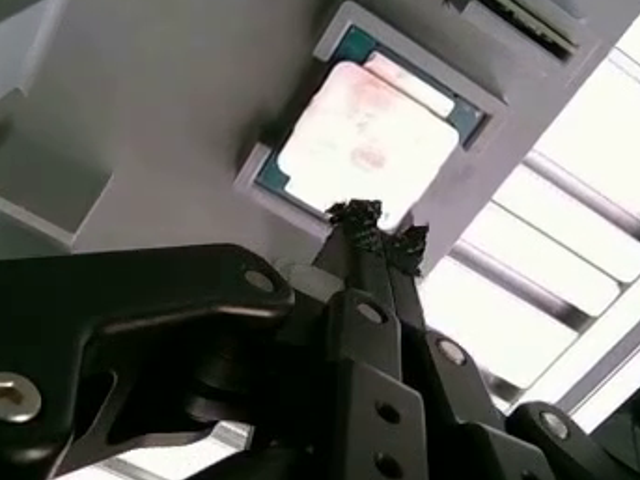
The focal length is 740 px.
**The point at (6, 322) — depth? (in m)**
0.082 m

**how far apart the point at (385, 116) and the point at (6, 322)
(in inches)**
6.0 in

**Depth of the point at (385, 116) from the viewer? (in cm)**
21.8 cm

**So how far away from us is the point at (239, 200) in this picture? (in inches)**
9.6 in

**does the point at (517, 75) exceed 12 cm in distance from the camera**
yes

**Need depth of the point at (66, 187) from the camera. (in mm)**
225 mm

